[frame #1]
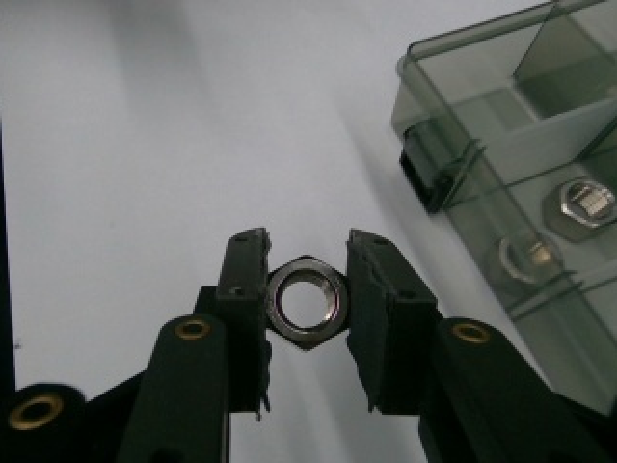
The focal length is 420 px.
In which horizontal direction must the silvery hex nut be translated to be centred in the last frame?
left

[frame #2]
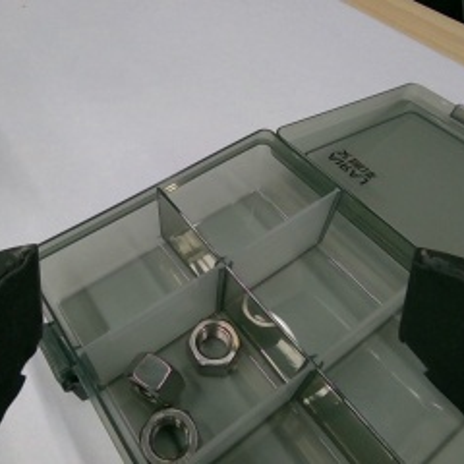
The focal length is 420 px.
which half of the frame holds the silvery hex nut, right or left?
left

